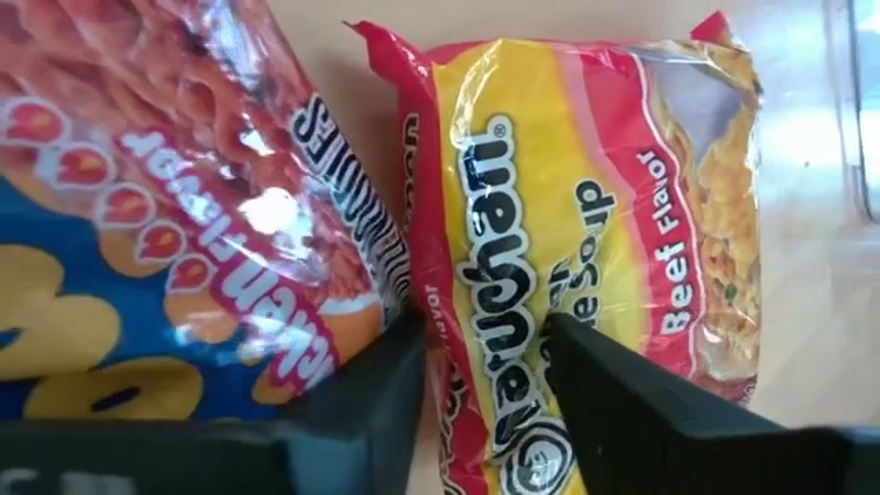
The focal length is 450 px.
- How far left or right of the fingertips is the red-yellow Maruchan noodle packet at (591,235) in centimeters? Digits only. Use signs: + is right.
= 2.9
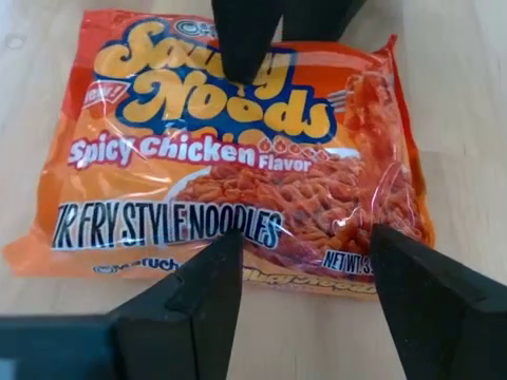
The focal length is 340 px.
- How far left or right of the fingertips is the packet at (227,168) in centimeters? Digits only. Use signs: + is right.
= -2.4
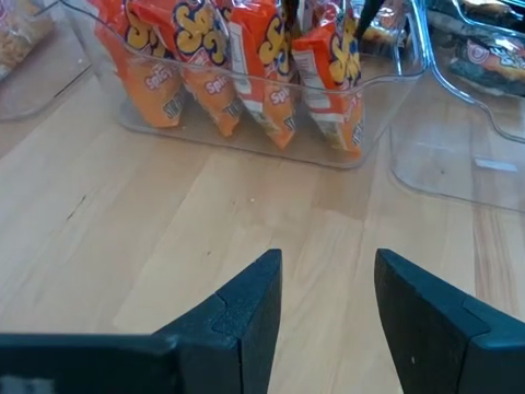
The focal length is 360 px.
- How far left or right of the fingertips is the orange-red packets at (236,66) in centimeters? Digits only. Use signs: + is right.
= -5.1
